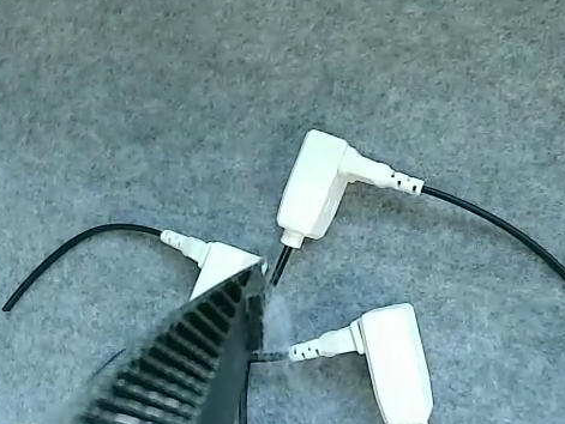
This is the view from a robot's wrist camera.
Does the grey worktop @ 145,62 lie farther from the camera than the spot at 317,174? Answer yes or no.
Yes
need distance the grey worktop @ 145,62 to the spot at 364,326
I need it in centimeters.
About 20.5 cm
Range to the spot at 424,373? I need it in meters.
About 0.235 m
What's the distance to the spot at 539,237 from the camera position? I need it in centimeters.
About 24.4 cm
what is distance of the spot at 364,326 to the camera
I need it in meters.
About 0.236 m
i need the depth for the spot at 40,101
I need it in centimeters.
About 35.0 cm
